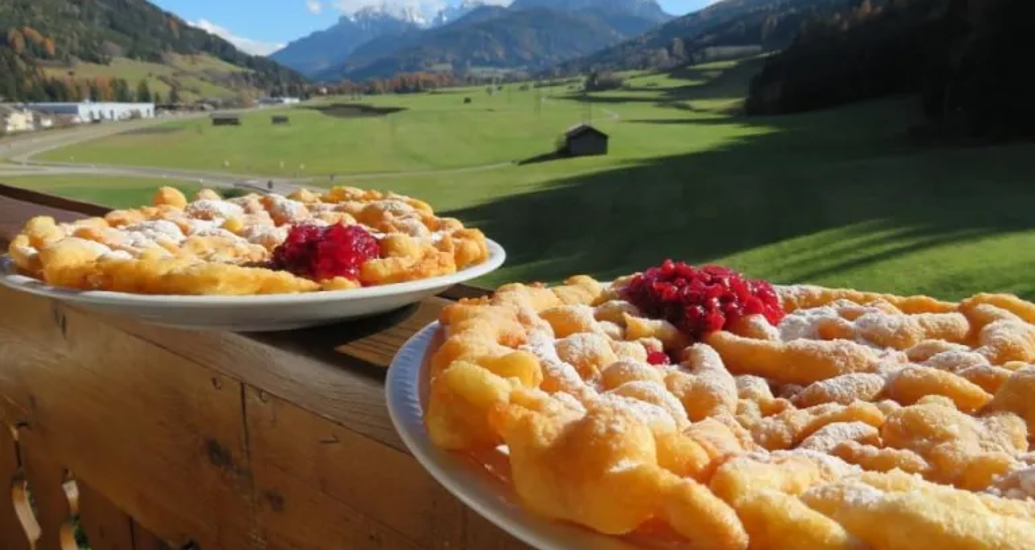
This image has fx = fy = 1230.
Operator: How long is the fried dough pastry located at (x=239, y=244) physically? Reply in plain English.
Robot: It's 24.0 cm long.
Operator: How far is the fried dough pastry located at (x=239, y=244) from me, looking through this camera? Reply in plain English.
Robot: 62.4 cm.
